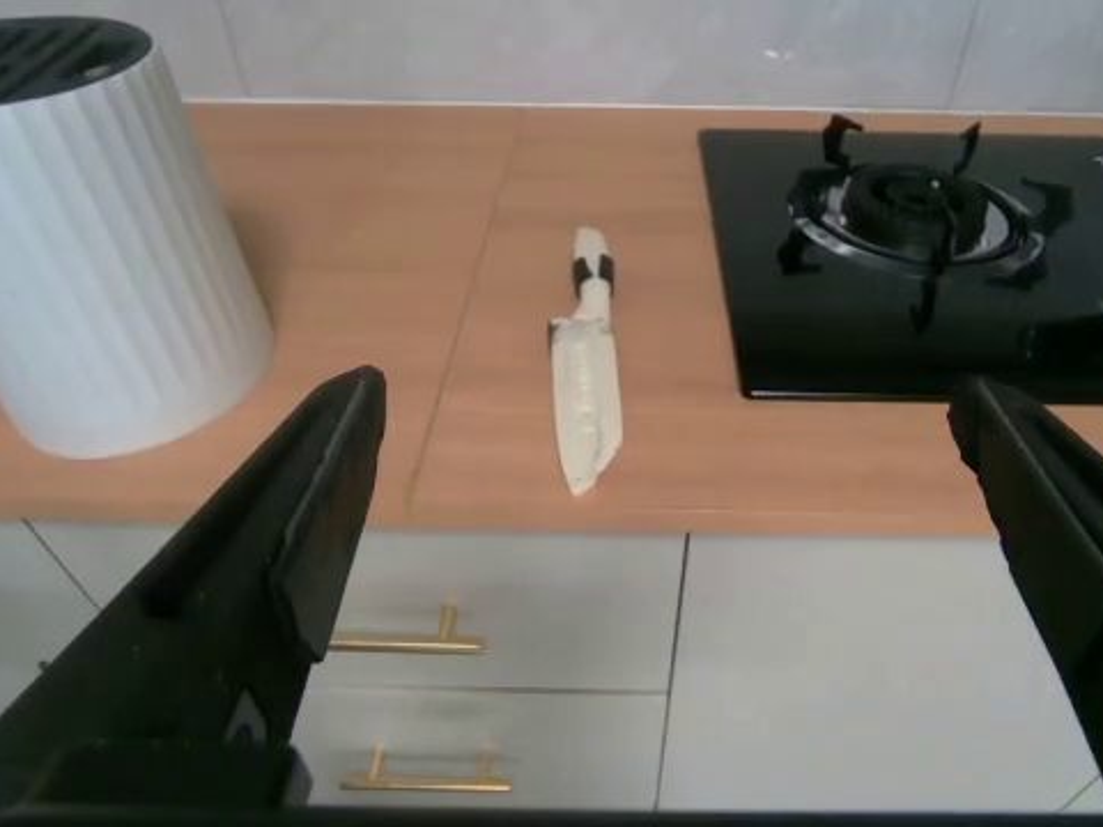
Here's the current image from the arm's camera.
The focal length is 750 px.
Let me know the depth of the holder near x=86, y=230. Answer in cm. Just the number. 37.9
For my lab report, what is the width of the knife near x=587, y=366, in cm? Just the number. 4.4
